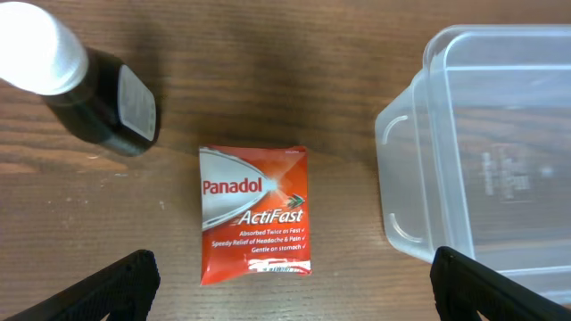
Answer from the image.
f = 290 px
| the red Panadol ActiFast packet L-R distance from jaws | 18 mm to the left |
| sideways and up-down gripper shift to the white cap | 90 mm to the left / 63 mm up |
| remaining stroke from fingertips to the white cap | 42 mm |
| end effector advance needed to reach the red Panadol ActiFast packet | 75 mm |
